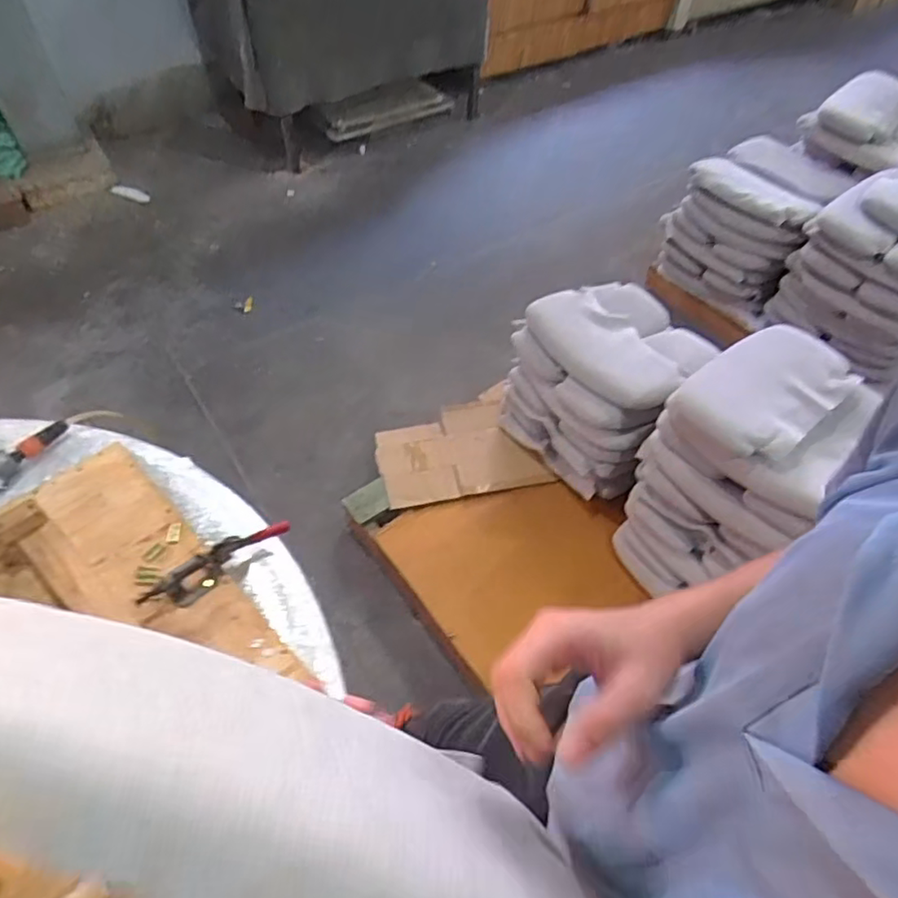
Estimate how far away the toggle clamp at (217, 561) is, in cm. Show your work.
Edges: (136, 602), (290, 524)
True size ~ 22.8 cm
Apparent size = sqrt((290 - 136)**2 + (602 - 524)**2) = 173 px
Focal length ~ 610 px
Depth = focal length * true size / apparent size = 610 * 22.8 / 173 = 80.4 cm
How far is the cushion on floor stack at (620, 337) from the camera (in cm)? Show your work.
Edges: (535, 300), (663, 404)
True size ~ 41.3 cm
Apparent size = sqrt((663 - 535)**2 + (404 - 300)**2) = 165 px
Depth = focal length * true size / apparent size = 610 * 41.3 / 165 = 152.7 cm
